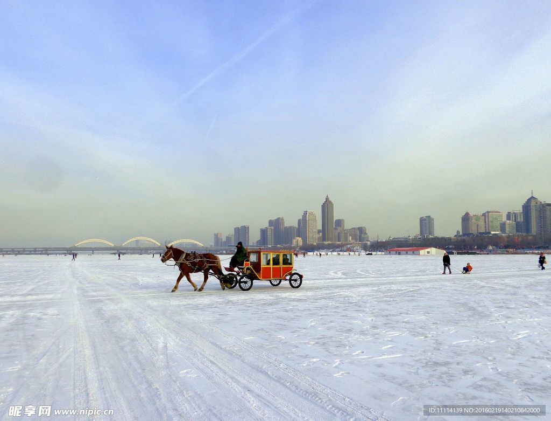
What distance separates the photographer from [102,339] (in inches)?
314

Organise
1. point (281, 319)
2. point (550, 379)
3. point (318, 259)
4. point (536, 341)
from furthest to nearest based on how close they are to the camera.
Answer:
point (318, 259)
point (281, 319)
point (536, 341)
point (550, 379)

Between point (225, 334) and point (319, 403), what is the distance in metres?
3.99

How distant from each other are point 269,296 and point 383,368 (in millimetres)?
9398

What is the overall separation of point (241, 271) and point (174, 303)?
14.3ft

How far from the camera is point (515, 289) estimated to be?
17.1 m

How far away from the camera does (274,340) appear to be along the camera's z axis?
25.3ft

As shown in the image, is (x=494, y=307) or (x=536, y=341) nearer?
(x=536, y=341)

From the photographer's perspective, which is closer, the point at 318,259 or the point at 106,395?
the point at 106,395

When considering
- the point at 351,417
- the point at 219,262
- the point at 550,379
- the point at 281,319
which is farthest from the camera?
the point at 219,262

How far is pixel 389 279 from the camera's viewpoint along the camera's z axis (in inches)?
927

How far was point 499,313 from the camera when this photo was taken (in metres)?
10.8

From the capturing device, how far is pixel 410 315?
10.6 m

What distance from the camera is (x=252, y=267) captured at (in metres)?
17.3

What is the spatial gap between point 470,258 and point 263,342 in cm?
8271

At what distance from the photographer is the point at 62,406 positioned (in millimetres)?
4605

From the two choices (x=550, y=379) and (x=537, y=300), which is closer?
(x=550, y=379)

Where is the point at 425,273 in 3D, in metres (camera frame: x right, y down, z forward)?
(11.75, 4.89, 30.31)

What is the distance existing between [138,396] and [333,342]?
394 cm

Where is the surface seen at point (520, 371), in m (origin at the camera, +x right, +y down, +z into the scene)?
(3.70, 2.42, 5.84)

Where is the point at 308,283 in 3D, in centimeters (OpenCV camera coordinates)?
(178, 398, 2116)

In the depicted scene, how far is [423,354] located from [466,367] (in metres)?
0.81

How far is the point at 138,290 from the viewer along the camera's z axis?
17.7 metres
